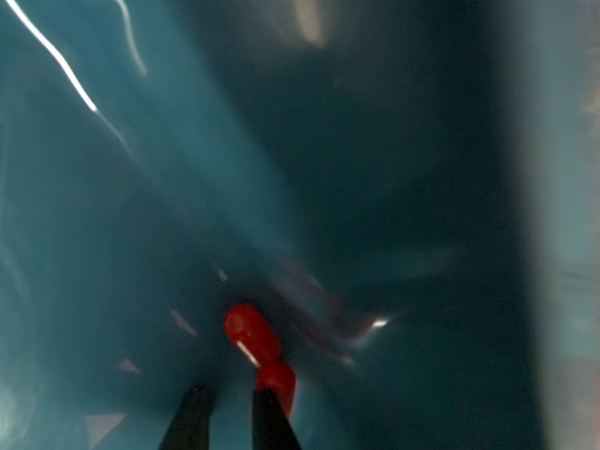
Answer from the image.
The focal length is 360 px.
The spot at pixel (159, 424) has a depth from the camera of 0.090 metres.
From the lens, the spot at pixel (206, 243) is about 0.079 metres away.
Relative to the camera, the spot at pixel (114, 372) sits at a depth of 0.079 metres.
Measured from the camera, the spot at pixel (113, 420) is 0.084 metres away.
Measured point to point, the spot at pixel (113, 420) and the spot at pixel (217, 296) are 0.040 metres apart.
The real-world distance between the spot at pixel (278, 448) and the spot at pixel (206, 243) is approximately 0.042 metres.
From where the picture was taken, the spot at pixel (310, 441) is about 0.119 metres away.
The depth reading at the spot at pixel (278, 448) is 0.074 metres.
